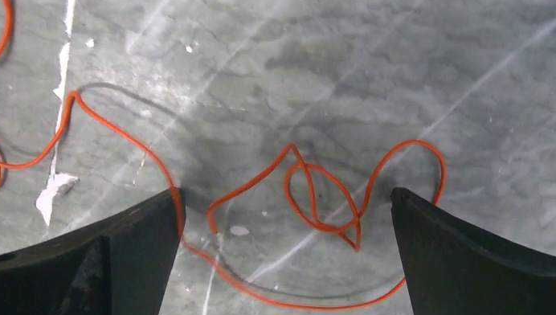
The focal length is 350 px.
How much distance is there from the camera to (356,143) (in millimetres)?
141

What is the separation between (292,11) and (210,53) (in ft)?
0.11

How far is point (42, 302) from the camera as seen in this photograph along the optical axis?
7.0 centimetres

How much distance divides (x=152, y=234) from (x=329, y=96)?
80 mm

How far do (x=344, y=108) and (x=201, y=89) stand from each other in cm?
5.6

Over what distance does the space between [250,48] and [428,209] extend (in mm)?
84

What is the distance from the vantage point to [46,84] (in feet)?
0.46

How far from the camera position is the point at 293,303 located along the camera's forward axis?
18.0cm

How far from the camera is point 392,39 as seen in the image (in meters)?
0.12

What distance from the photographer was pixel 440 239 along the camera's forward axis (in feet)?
0.30

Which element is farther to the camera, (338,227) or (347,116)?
(338,227)

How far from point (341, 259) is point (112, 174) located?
0.11m

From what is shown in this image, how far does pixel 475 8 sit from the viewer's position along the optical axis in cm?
11.7

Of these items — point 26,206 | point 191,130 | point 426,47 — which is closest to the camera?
point 426,47

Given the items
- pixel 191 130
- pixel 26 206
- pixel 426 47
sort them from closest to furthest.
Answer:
pixel 426 47, pixel 191 130, pixel 26 206

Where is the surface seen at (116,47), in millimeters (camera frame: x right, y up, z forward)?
(-60, 41, 132)

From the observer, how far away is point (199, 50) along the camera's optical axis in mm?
130

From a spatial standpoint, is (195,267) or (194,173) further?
(195,267)

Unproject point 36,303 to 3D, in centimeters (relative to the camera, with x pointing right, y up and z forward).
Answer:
(-4.5, -2.8, 6.9)

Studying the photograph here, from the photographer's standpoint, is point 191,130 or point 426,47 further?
point 191,130

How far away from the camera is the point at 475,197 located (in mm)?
148

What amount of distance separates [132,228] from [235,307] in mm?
100

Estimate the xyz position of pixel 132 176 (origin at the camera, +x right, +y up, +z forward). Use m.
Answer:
(-0.062, -0.008, 0.155)
